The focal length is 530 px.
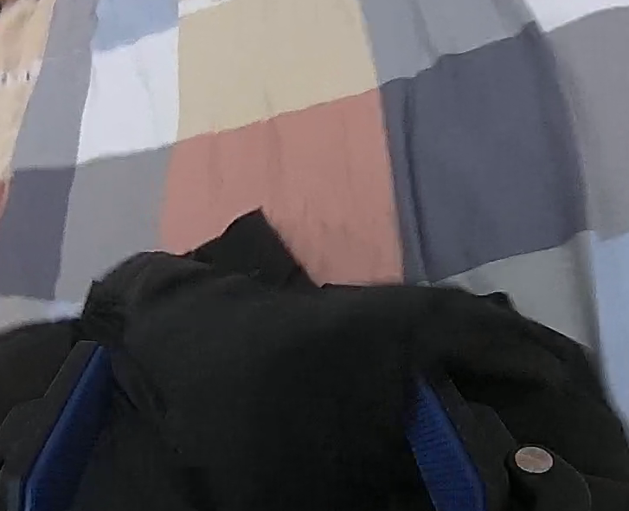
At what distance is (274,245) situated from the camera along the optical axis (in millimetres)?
376

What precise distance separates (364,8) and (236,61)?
0.15 m

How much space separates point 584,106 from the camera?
335mm

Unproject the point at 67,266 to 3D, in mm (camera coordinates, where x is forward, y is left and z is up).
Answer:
(563, 282, -16)

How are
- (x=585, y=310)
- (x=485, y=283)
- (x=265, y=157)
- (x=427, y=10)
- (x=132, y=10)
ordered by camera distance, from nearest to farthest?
(x=585, y=310), (x=485, y=283), (x=427, y=10), (x=265, y=157), (x=132, y=10)

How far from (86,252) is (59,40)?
16.63 inches

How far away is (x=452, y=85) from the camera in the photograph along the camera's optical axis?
397mm

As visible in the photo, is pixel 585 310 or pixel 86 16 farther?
pixel 86 16

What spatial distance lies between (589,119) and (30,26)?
35.84 inches

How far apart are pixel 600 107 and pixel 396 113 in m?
0.17

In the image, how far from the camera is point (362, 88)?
448 millimetres

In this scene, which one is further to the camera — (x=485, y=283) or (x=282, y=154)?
(x=282, y=154)

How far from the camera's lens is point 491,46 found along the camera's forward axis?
0.39 metres

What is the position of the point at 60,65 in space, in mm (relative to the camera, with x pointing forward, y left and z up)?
(707, 383, 289)

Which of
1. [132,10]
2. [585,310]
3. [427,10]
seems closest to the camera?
[585,310]

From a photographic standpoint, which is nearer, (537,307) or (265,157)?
(537,307)

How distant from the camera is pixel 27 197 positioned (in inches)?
24.97

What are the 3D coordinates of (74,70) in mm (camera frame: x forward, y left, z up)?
(682, 345, 268)

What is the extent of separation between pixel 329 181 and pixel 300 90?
10.8cm

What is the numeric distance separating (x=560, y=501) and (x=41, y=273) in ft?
2.05

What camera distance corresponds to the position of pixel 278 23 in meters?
0.53

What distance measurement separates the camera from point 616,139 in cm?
31.8

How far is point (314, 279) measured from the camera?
0.41 metres
